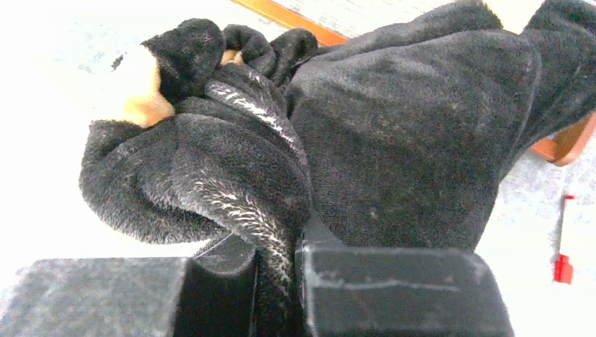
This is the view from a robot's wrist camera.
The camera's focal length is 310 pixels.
please estimate depth for the pillowcase located at (393, 147)
Tell me briefly.
Close to 16.0 cm.
please estimate depth for the spot at pixel (15, 231)
Tell me briefly.
Close to 45.6 cm.
please estimate depth for the spot at pixel (150, 76)
Tell me briefly.
Close to 13.0 cm.
